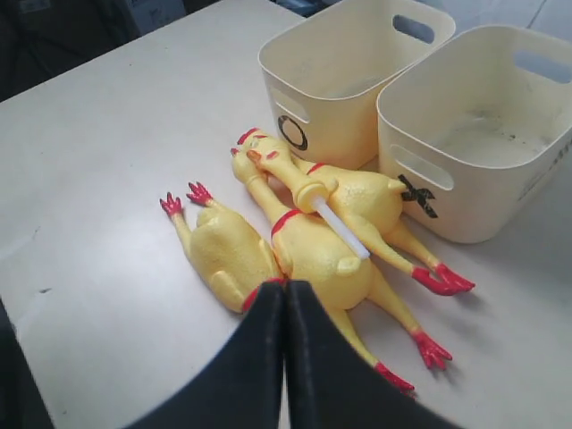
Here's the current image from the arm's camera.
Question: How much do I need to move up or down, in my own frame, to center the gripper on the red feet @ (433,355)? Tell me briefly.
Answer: Around 22.4cm down, I think.

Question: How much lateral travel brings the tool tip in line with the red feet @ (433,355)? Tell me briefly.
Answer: Close to 14.7cm to the right.

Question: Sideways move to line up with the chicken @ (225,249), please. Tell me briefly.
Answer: Close to 6.2cm to the left.

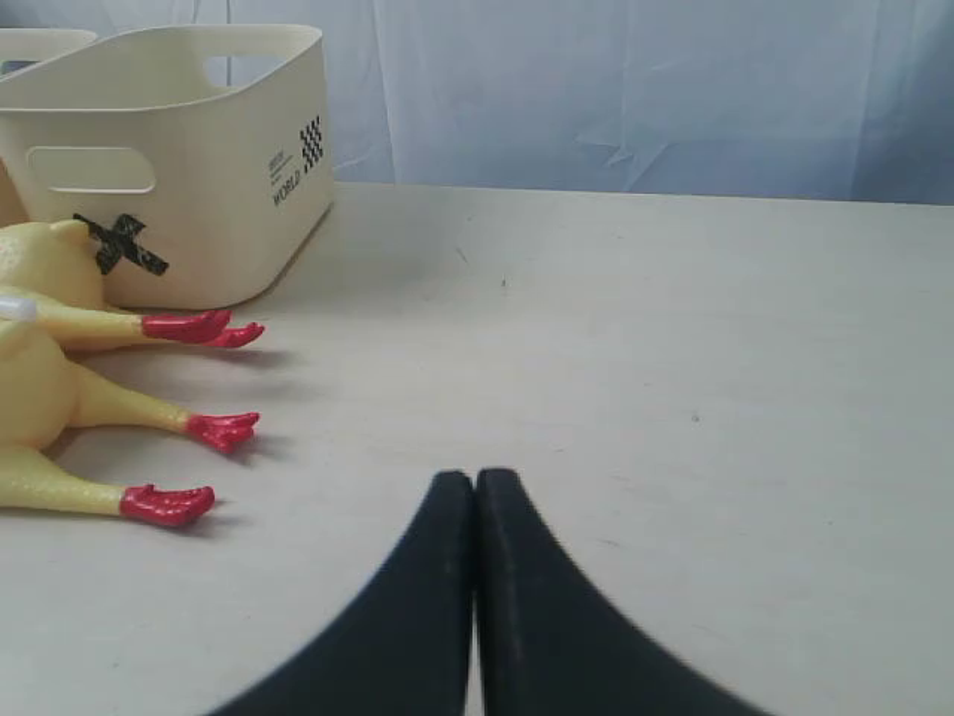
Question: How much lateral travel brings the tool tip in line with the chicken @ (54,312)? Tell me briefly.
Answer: Close to 22.8cm to the left.

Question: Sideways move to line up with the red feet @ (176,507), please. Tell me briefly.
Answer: Close to 13.6cm to the left.

